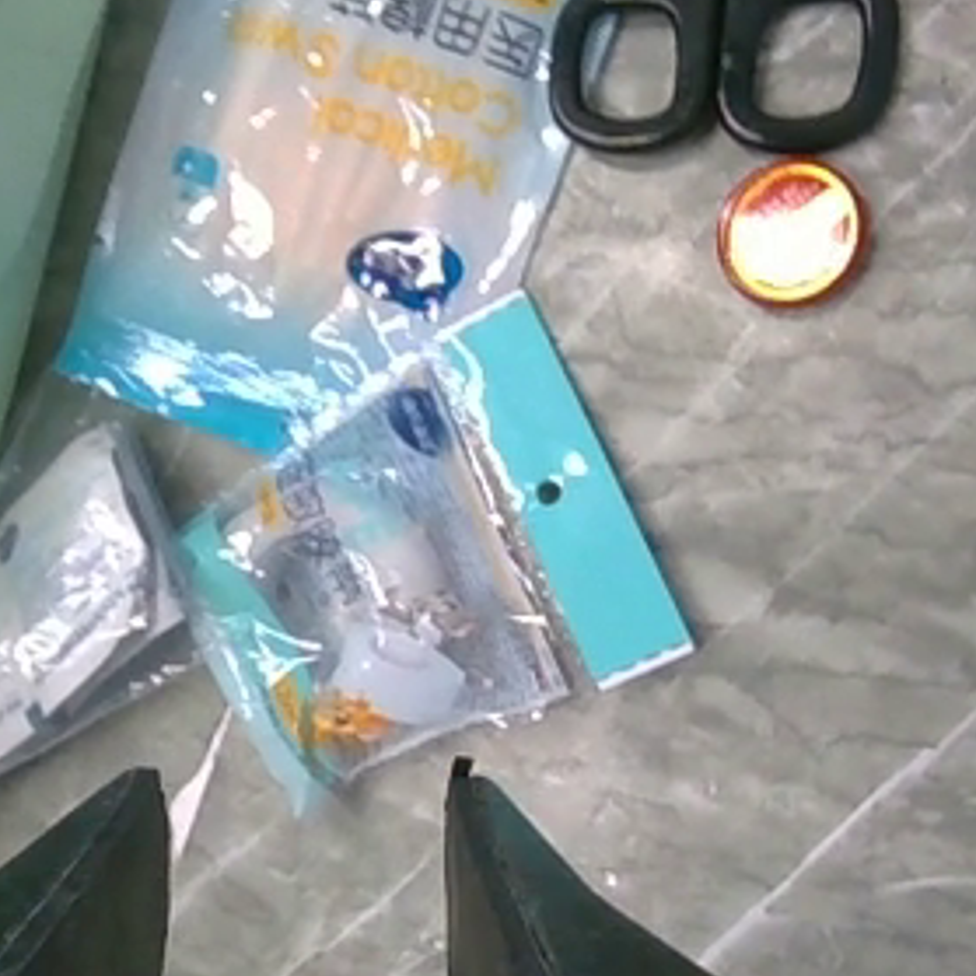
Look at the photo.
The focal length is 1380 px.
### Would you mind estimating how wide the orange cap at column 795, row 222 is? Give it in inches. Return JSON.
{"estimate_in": 1.0}

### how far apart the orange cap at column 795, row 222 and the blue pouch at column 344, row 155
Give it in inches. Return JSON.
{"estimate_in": 3.5}

